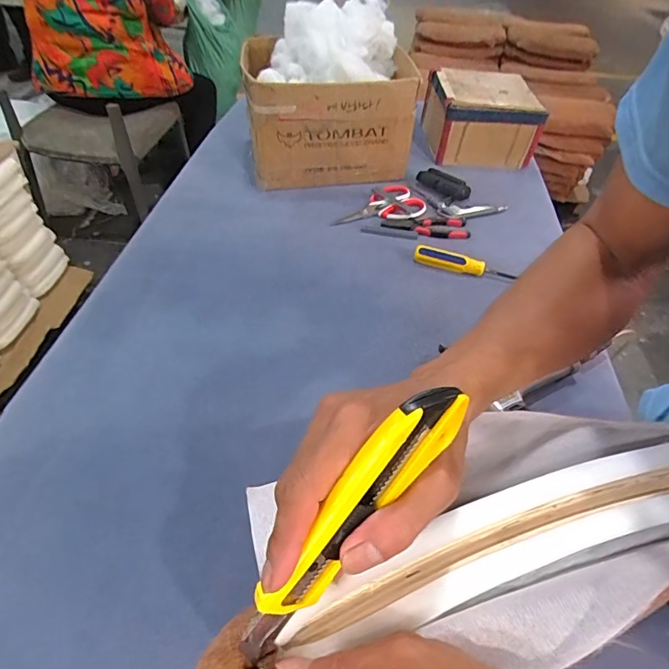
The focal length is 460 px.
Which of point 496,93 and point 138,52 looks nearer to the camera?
point 496,93

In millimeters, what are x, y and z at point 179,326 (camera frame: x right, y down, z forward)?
(-217, -11, 646)

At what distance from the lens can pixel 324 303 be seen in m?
0.702

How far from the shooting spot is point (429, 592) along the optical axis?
10.10 inches

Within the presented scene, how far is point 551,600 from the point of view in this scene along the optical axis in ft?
0.851

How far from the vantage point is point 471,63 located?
7.198ft

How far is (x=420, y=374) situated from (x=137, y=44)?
204.4cm

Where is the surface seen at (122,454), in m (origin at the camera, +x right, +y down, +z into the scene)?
(-0.235, 0.133, 0.511)

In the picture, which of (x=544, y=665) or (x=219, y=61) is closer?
(x=544, y=665)

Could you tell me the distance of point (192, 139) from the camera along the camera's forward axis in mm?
2256

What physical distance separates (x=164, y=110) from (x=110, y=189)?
580 millimetres

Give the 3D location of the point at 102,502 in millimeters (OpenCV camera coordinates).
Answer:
(-238, 172, 474)

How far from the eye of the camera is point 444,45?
227.4 centimetres

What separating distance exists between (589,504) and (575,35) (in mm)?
2685

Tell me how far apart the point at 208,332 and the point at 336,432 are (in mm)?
457

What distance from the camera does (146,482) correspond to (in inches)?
19.33

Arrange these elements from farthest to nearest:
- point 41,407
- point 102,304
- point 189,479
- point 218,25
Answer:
point 218,25, point 102,304, point 41,407, point 189,479

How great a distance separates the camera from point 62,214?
7.099 feet

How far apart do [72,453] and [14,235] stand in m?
1.232

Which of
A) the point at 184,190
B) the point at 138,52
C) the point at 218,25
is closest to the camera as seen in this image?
the point at 184,190

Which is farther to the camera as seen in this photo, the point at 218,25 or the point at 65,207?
the point at 65,207

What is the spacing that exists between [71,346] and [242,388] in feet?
0.796

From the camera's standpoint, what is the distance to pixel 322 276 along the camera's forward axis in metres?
0.744
